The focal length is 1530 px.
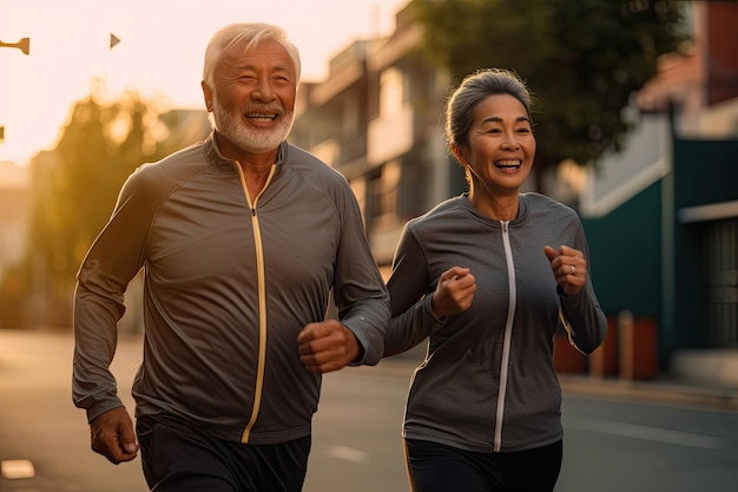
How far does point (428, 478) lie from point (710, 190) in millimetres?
25194

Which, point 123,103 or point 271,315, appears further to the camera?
point 123,103

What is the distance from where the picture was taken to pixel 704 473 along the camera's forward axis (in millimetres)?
11812

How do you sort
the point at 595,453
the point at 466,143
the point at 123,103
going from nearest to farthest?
the point at 466,143 < the point at 595,453 < the point at 123,103

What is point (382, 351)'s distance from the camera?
417 cm

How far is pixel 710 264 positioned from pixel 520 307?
2430 cm

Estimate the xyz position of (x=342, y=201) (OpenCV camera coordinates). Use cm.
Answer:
(-8, -13, 434)

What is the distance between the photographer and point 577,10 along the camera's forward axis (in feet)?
96.4

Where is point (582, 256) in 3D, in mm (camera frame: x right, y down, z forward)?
(641, 32, 4590)

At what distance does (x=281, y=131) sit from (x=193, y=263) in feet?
1.43

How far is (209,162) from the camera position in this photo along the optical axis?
14.1ft

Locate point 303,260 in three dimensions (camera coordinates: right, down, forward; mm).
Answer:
(-178, 38, 4156)

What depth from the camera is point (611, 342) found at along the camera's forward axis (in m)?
26.9

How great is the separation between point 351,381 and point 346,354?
2435cm

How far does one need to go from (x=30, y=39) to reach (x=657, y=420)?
1143 cm

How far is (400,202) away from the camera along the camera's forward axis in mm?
47188

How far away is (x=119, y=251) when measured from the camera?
4.30 m

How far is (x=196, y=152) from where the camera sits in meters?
4.35

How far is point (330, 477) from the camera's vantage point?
11.7m

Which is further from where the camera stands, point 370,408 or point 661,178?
point 661,178

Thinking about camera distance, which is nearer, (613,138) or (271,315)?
(271,315)

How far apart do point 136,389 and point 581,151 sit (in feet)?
84.7

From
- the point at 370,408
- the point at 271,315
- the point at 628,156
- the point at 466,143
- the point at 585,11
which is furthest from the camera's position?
the point at 628,156
